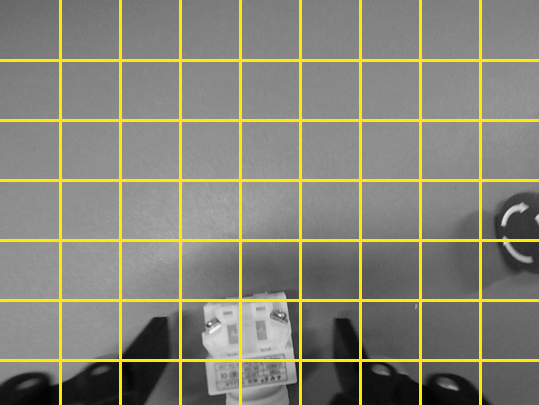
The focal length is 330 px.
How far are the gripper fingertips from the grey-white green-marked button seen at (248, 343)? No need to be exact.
3 cm
